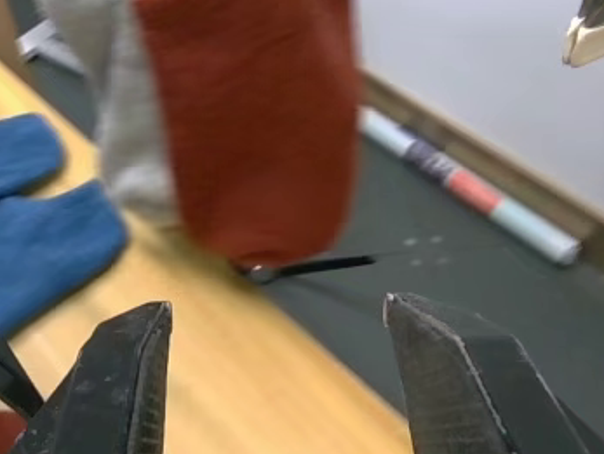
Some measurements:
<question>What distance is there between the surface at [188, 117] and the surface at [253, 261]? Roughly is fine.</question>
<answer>approx. 9 cm</answer>
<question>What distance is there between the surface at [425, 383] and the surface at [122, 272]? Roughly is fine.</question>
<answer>approx. 29 cm</answer>
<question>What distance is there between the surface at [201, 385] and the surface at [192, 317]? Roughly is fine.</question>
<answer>approx. 4 cm</answer>
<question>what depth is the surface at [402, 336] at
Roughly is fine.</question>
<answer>approx. 10 cm</answer>
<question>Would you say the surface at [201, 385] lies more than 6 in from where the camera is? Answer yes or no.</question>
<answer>yes</answer>
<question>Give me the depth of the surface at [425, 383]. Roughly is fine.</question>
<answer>approx. 9 cm</answer>
